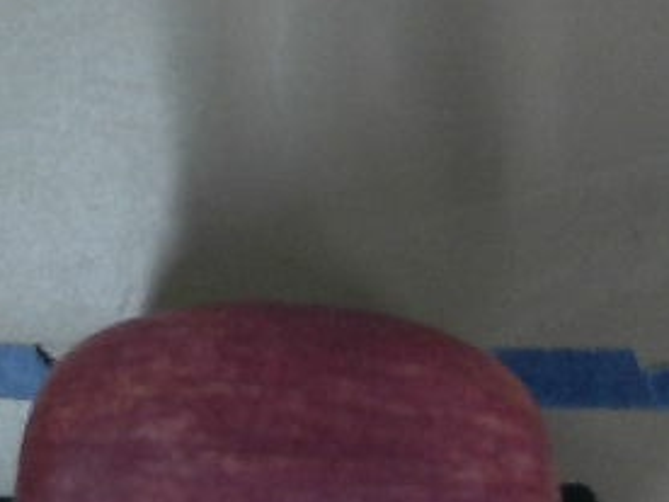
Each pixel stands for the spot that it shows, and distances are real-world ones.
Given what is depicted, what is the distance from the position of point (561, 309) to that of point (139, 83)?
0.071m

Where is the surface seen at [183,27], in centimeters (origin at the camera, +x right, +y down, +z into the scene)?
(-2.2, -3.3, 16.4)

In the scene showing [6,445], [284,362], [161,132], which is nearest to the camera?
[284,362]

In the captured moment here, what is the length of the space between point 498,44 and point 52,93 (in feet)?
0.220

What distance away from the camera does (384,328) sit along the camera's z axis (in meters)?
0.139

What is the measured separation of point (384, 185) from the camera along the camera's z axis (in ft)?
0.557

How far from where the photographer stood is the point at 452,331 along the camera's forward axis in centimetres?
17.7

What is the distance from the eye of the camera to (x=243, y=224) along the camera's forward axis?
0.174 metres

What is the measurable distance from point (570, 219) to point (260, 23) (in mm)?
53

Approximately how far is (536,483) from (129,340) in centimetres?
4.8

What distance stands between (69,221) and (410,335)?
0.215ft

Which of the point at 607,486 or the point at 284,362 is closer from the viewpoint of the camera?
the point at 284,362

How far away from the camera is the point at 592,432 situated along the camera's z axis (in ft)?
0.596

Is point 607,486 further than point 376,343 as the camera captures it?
Yes

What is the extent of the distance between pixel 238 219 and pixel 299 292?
1.5 cm

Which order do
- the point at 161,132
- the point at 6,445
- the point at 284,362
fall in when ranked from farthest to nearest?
1. the point at 6,445
2. the point at 161,132
3. the point at 284,362

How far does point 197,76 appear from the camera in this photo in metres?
0.166

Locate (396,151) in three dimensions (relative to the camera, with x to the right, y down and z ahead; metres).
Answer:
(0.009, -0.015, 0.168)

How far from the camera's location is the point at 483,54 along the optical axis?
16.2 cm

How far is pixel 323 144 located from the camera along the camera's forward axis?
0.168m

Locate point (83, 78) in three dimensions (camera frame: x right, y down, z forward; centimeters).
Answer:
(-3.8, -2.6, 16.8)

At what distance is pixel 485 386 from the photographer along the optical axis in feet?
0.434
